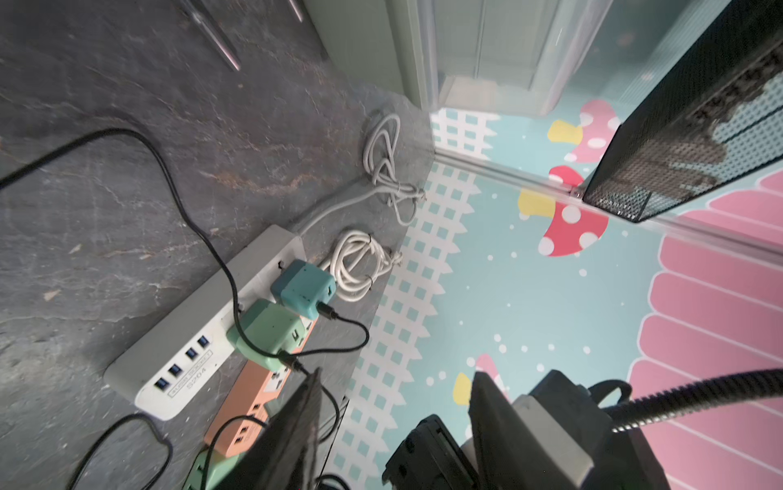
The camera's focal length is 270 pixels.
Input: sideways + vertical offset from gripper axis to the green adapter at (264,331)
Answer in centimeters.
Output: 10.5 centimetres to the left / 7.4 centimetres down
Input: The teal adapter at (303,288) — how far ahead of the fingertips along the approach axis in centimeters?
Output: roughly 14.2 centimetres
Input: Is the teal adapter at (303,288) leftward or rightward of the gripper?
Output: left
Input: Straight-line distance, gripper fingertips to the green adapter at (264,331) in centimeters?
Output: roughly 16.4 centimetres
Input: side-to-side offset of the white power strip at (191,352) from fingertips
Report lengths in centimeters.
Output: 14.7 centimetres to the left
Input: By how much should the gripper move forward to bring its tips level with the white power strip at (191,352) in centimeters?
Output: roughly 7.8 centimetres
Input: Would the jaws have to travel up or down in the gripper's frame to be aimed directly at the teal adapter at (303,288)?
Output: down
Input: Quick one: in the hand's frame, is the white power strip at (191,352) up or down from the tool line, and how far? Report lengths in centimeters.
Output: 6.9 centimetres down
